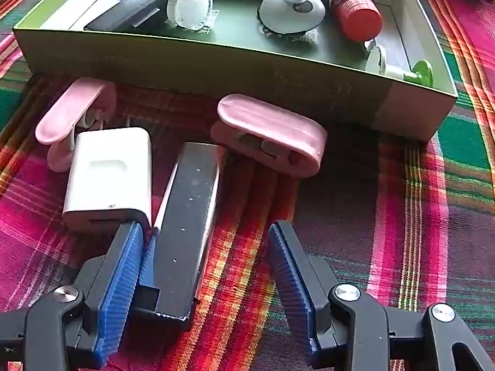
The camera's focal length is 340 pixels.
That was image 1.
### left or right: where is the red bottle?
right

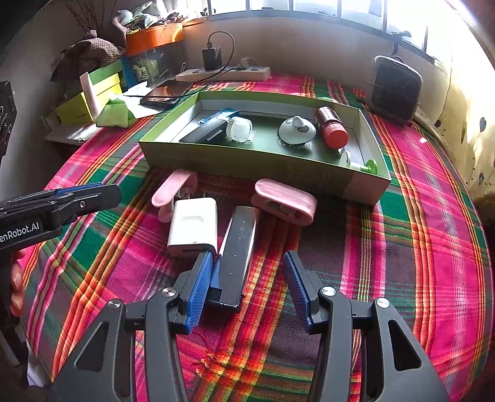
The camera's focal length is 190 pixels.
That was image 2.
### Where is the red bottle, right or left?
right

